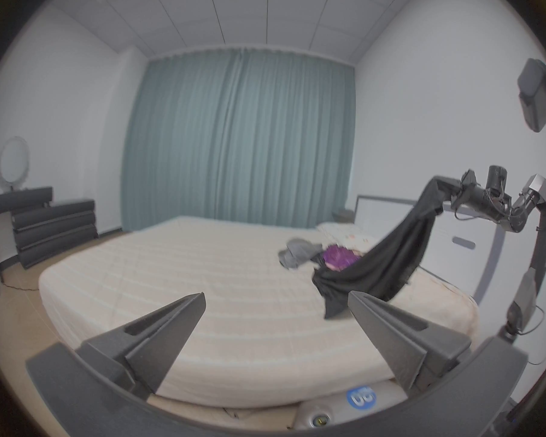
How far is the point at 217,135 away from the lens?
5.729 feet

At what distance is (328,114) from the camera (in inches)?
69.11

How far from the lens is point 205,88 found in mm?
1623

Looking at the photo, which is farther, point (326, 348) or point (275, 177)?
point (275, 177)

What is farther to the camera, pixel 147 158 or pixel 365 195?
pixel 147 158

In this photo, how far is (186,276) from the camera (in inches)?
22.16

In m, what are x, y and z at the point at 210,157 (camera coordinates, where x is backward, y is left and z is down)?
(-1.788, 0.774, -0.757)

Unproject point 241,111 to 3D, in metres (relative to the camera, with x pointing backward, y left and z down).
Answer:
(-1.709, 0.399, -1.340)

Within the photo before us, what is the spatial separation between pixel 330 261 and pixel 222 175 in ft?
5.226

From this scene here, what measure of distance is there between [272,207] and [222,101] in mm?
1523

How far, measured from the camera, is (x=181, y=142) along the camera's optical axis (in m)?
1.736

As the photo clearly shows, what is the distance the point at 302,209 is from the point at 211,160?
1.283m

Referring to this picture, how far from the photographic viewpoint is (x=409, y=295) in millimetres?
517

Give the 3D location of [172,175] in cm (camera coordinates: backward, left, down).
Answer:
(-180.0, 132.4, -56.5)

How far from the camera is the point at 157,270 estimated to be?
55.5cm

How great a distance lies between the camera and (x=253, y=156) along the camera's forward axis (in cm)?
181.4

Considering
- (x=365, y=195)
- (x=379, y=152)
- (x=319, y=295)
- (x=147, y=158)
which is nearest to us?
(x=319, y=295)

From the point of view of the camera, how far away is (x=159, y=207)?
6.122ft

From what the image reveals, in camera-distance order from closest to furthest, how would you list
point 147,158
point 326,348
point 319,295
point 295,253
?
point 326,348 → point 319,295 → point 295,253 → point 147,158

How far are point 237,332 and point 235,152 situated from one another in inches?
73.03

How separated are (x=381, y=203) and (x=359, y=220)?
35.6 cm

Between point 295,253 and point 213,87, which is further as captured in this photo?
point 213,87

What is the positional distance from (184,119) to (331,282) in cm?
236.6
